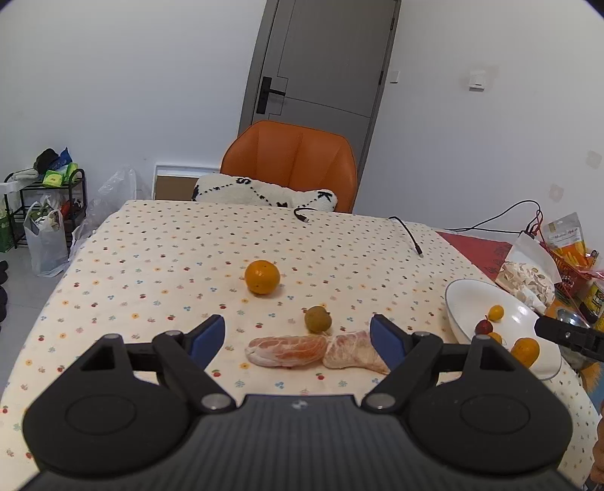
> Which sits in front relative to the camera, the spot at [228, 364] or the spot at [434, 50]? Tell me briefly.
The spot at [228, 364] is nearer the lens.
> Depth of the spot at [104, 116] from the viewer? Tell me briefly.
Somewhere near 1236 mm.
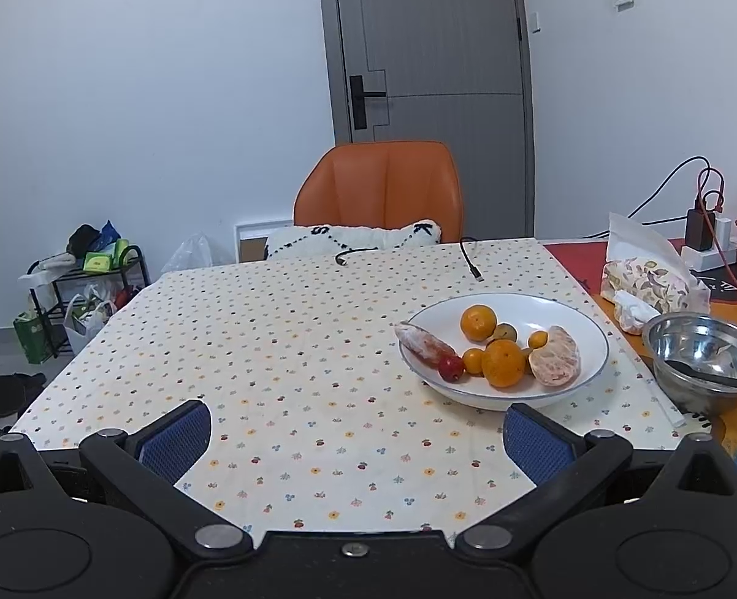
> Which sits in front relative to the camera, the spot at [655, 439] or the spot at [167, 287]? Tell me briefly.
The spot at [655, 439] is nearer the lens.
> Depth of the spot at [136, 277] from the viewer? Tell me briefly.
Somewhere near 2030 mm.
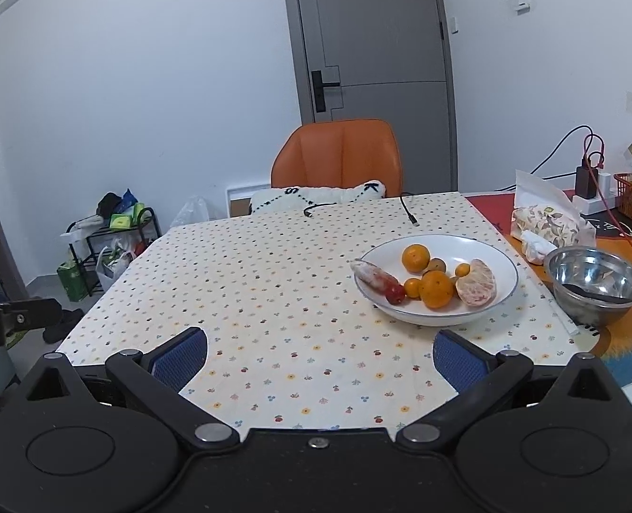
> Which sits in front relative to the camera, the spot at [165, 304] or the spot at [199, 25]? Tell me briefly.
The spot at [165, 304] is nearer the lens.
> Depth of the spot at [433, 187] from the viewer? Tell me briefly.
Somewhere near 2019 mm.
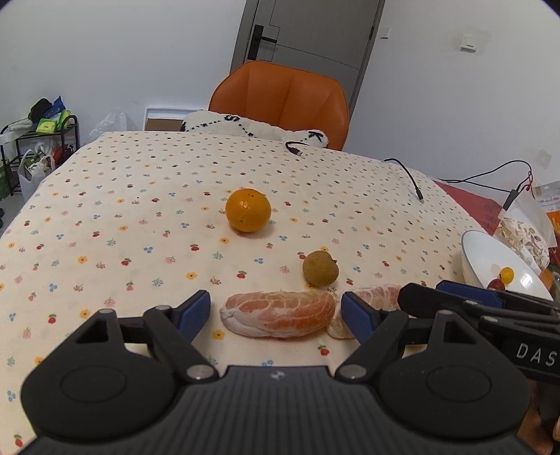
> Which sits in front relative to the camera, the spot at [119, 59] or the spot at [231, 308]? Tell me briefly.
The spot at [231, 308] is nearer the lens.
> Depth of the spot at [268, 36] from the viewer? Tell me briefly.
Somewhere near 1231 mm.
